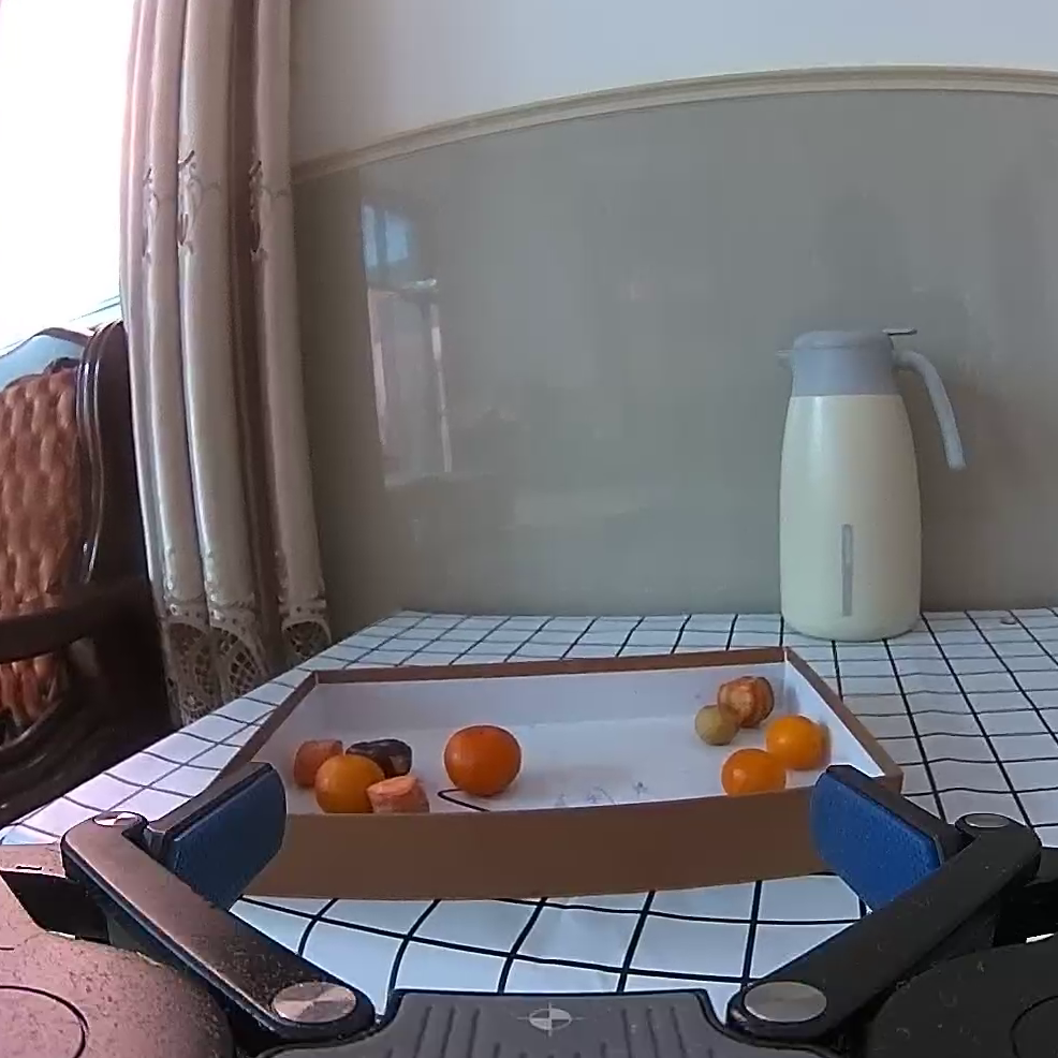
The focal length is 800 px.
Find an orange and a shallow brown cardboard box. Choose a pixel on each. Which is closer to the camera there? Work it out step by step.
Orange: pixel (483, 758), depth ≈ 42.7 cm
Shallow brown cardboard box: pixel (552, 850), depth ≈ 33.3 cm
Compare the depths: 33.3 < 42.7
Answer: shallow brown cardboard box
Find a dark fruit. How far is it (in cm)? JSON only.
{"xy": [381, 758], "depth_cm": 44.1}
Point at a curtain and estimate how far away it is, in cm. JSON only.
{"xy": [221, 287], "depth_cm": 78.2}
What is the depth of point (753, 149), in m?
0.721
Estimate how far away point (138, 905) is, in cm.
7.3
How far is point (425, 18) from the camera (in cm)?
79.6
